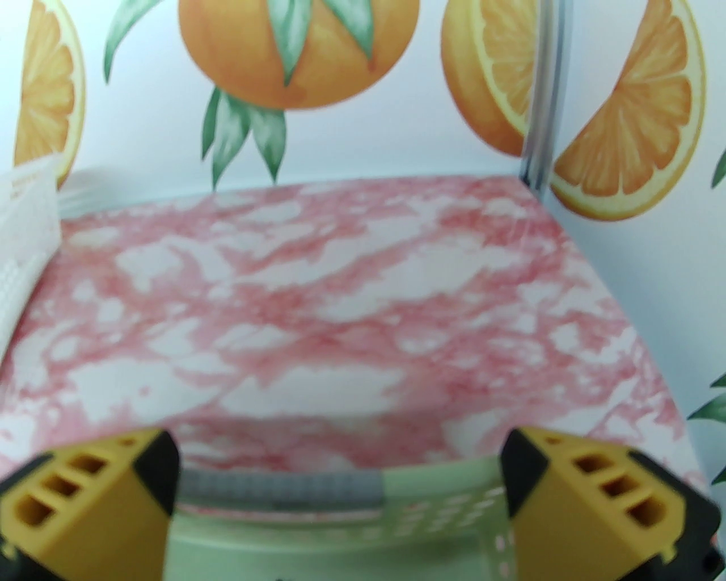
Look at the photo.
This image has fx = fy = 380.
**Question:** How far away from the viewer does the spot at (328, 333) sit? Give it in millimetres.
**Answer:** The depth is 258mm.

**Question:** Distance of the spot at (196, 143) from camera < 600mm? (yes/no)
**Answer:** yes

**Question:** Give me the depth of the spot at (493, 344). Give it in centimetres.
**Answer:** Roughly 24.5cm.

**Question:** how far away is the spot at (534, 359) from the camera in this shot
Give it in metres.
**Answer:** Roughly 0.231m from the viewpoint.

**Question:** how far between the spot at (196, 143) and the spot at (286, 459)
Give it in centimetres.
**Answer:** About 37.6cm.

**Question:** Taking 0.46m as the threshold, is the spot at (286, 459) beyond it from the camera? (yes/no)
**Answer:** no

